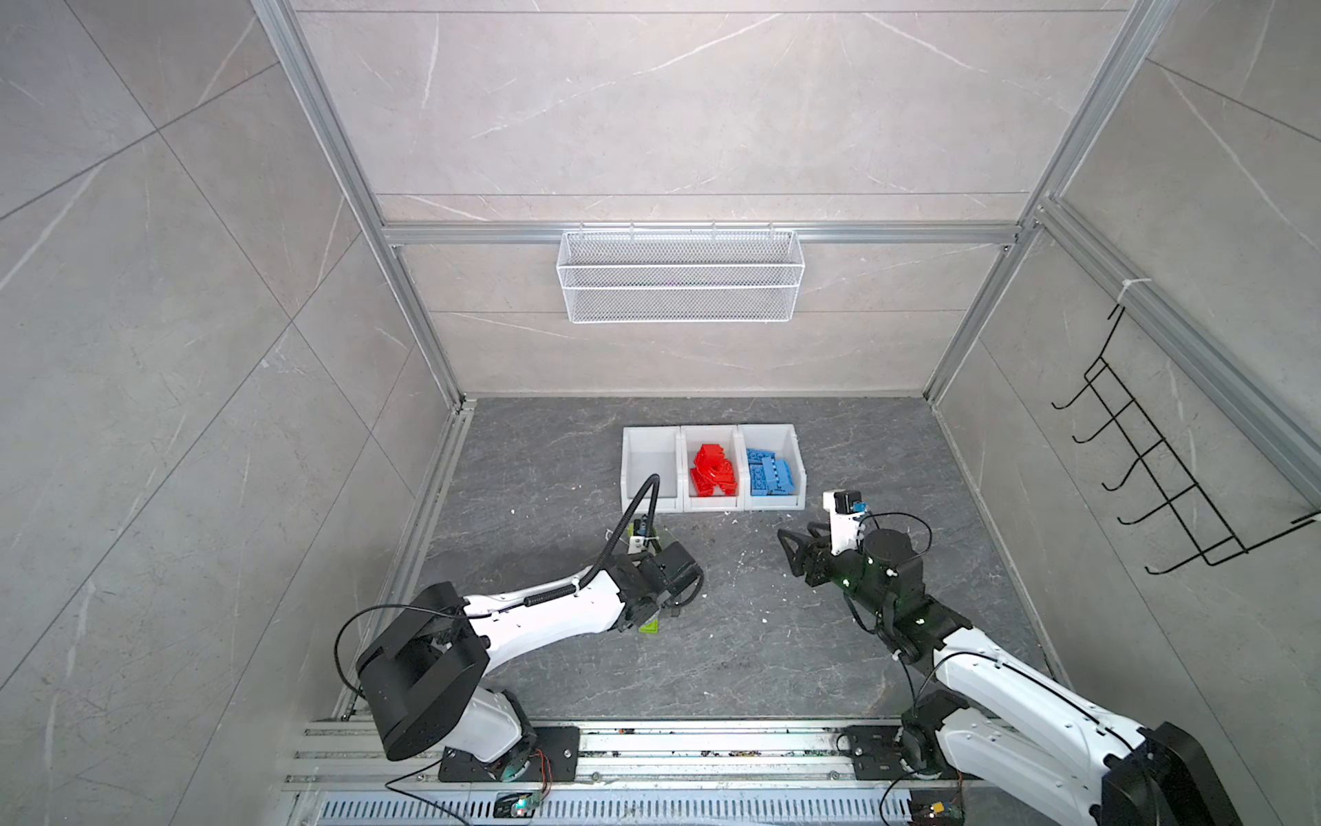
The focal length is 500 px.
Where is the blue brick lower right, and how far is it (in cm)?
(771, 475), 101.3 cm
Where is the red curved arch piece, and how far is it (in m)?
(711, 469), 1.012 m
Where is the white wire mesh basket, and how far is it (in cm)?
(602, 281), 90.3 cm
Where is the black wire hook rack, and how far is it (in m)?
(1100, 378), 0.795 m
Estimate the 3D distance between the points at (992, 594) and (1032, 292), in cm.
57.3
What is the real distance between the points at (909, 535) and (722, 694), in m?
0.487
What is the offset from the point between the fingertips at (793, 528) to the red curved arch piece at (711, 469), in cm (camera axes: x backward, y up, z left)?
-18.3, 8.6, 12.1
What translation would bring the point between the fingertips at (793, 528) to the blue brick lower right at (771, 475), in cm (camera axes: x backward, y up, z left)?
-18.3, 7.3, 0.0
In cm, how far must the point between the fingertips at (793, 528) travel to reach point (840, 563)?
12.0
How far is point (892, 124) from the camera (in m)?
0.814
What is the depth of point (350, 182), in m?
0.846
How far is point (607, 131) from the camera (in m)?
0.813
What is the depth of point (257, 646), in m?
0.689
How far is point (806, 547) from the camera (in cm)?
73.1
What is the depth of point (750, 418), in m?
1.192
